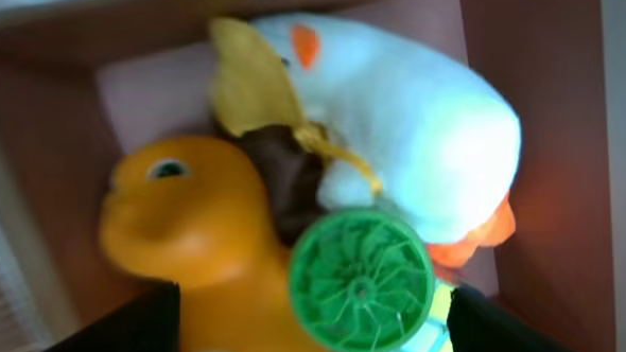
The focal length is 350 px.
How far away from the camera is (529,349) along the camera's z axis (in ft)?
0.20

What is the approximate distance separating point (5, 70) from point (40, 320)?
77 millimetres

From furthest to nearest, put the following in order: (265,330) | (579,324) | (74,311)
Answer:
1. (579,324)
2. (265,330)
3. (74,311)

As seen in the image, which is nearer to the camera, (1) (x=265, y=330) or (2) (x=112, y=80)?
(1) (x=265, y=330)

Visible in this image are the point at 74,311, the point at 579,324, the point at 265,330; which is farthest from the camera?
the point at 579,324

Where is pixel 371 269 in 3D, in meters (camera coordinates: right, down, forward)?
(0.021, 0.033, 0.122)

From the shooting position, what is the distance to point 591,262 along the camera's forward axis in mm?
139

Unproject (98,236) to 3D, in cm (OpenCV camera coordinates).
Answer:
(-8.2, 2.3, 13.1)

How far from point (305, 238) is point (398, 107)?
58 mm

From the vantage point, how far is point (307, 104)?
13.4 centimetres

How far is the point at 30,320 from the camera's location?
0.10 meters

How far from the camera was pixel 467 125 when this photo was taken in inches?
4.78

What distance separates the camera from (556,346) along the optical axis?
0.06 metres

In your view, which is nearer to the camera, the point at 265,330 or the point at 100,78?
the point at 265,330

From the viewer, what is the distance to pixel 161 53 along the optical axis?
0.17 metres

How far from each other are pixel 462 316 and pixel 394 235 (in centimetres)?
4.0

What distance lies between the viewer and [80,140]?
0.14m

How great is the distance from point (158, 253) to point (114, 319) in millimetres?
57

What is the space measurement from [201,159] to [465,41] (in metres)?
0.15

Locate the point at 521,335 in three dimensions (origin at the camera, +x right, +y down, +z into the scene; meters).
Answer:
(0.040, 0.031, 0.065)

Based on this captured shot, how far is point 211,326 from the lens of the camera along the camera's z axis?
0.429 feet

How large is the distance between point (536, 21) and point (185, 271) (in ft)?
0.55

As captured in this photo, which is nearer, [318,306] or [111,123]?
[318,306]
